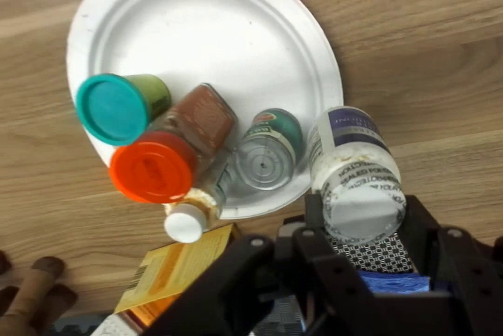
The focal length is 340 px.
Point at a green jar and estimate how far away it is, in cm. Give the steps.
Pixel: (270, 150)
Opposite edges: (245, 134), (295, 168)
Size in pixels = √((295 - 245)² + (168 - 134)²) = 60 px
Physical size ≈ 4.4 cm
Depth = focal length × physical size / size in pixels = 340 × 4.4 / 60 = 24.9 cm
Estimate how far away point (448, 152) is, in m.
0.306
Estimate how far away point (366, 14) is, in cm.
25.4
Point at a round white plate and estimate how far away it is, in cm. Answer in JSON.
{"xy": [223, 51], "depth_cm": 27.1}
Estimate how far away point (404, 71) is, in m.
0.273
